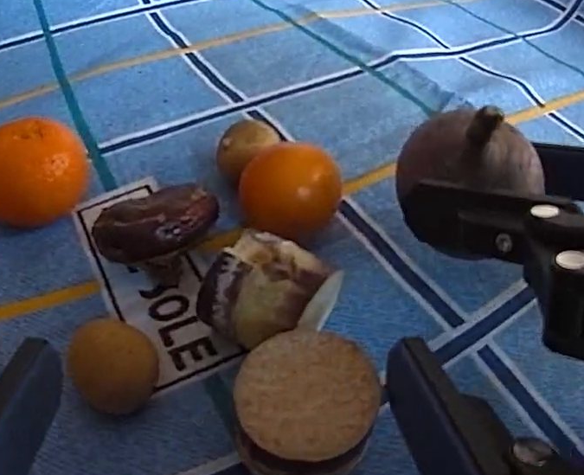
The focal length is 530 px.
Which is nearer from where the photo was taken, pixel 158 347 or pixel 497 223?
pixel 497 223

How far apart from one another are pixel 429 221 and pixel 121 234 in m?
0.092

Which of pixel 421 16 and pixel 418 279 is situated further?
pixel 421 16

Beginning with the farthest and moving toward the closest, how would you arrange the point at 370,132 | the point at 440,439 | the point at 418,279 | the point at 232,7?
the point at 232,7 → the point at 370,132 → the point at 418,279 → the point at 440,439

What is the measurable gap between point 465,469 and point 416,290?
104 millimetres

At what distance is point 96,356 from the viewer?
0.424 feet

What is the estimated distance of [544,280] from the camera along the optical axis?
0.099m

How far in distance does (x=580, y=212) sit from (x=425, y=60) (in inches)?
8.41

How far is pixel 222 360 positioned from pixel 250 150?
81 millimetres

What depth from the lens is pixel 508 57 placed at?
0.322 meters

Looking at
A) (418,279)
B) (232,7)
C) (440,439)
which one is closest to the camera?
(440,439)

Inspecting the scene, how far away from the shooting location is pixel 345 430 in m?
0.110

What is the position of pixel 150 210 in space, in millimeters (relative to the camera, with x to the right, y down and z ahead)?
(-43, -8, 159)

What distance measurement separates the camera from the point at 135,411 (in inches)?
5.41

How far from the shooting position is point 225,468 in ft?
0.419

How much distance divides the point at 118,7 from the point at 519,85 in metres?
0.278

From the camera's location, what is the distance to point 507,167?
14.8cm

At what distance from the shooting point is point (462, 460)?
7.7cm

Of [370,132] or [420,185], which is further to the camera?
[370,132]

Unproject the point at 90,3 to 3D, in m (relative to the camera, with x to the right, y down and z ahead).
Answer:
(-0.143, -0.170, 0.337)

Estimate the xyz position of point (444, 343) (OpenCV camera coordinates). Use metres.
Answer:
(0.049, 0.034, 0.161)

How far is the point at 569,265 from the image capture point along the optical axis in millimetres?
89

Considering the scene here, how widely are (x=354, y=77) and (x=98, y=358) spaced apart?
210 millimetres
